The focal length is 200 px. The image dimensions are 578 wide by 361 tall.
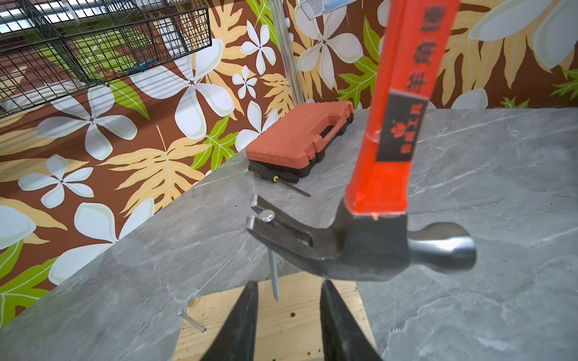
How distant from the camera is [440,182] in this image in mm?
331

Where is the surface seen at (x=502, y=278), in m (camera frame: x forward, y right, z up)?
(0.213, 0.226, -0.099)

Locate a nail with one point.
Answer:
(273,265)

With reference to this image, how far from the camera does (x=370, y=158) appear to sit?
74 mm

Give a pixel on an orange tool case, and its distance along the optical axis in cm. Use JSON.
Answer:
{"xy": [300, 134], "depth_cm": 48.2}

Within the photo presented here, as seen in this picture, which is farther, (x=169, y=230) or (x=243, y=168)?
(x=243, y=168)

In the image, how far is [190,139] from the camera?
1.871 ft

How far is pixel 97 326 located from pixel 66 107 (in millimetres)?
373

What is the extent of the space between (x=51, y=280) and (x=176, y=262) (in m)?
0.296

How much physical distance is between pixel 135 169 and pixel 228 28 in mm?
448

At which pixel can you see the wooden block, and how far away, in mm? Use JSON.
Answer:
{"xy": [282, 325], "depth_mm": 204}

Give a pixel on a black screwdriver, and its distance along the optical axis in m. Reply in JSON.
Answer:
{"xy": [274, 178], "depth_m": 0.454}

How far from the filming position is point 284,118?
59.3 cm

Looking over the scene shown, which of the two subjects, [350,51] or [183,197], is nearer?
[183,197]

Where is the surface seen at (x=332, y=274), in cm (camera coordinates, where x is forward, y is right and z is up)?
(9.2, 2.0, -4.1)

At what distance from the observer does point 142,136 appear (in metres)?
0.486

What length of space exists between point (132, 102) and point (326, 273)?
561mm

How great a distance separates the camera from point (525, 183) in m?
0.286

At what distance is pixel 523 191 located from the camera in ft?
0.912

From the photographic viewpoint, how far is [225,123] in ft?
2.098

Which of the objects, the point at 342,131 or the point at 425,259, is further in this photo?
the point at 342,131
